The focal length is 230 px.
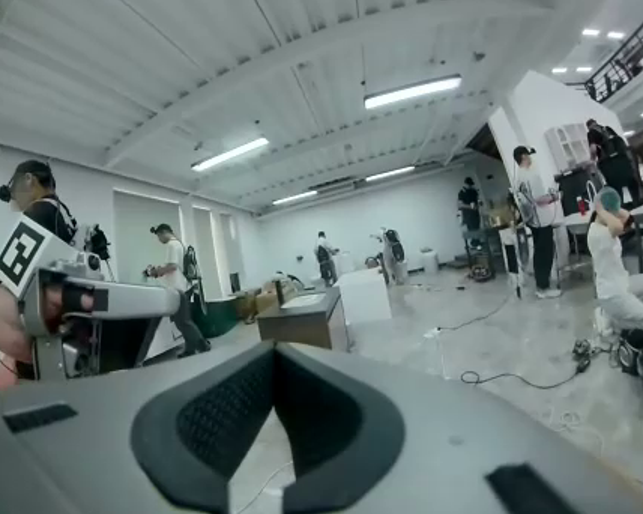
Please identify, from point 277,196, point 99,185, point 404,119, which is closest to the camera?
point 99,185

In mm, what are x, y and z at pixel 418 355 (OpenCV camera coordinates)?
(949, 952, 2147)

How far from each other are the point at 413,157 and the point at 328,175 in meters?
2.020

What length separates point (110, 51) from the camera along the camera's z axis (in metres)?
0.875

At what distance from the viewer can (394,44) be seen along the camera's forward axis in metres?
1.831

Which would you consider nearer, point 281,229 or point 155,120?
point 155,120

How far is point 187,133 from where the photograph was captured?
7.860 feet

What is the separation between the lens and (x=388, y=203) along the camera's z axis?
210.29 inches

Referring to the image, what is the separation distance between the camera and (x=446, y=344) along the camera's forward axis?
86.73 inches

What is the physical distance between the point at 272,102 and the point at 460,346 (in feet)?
11.095

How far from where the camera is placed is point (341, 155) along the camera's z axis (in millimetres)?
4443

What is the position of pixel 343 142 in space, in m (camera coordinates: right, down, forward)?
(0.423, -1.921, 3.590)

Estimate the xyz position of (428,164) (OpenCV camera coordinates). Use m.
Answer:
(2.721, -2.178, 5.245)

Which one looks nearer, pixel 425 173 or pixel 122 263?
pixel 122 263

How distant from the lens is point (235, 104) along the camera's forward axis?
2.192 m

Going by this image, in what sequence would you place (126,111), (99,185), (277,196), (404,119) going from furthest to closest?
1. (277,196)
2. (404,119)
3. (99,185)
4. (126,111)

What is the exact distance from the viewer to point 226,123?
250.7 cm

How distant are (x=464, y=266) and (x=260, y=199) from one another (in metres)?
5.346

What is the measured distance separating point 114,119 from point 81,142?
2.245ft

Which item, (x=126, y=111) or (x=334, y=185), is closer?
(x=126, y=111)

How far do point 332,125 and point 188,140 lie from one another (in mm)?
2267

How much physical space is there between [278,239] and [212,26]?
431.4 cm

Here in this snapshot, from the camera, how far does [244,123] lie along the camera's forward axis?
8.613ft
